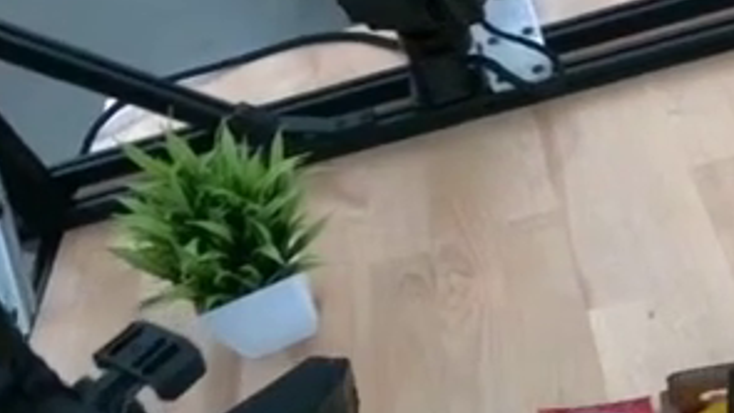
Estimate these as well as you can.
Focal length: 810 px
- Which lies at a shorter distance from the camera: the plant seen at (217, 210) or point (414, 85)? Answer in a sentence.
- The plant seen at (217, 210) is the nearer one.
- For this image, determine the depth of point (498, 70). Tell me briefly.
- Looks like 64.6 centimeters.
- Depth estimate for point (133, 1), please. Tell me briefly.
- About 299.4 centimeters from the camera.
